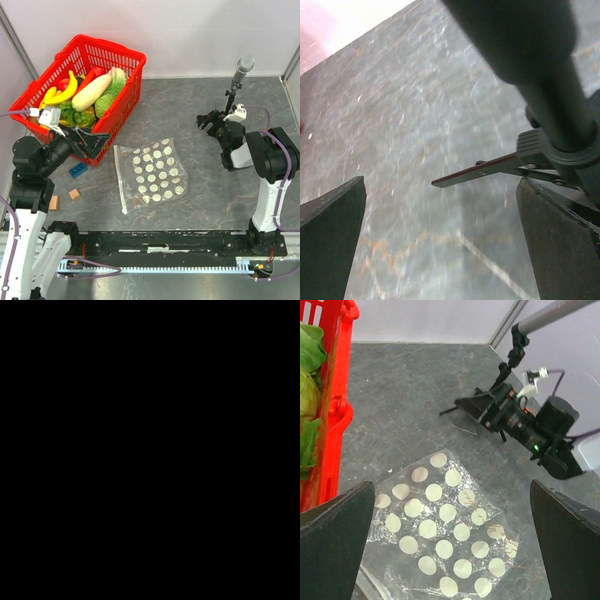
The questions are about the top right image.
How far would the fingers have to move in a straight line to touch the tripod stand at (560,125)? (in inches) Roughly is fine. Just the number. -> 3
